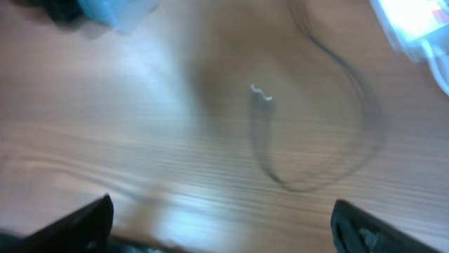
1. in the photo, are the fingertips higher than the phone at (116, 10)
No
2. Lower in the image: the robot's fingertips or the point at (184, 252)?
The point at (184, 252)
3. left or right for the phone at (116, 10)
Left
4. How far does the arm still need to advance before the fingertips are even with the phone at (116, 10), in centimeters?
About 18.2 cm
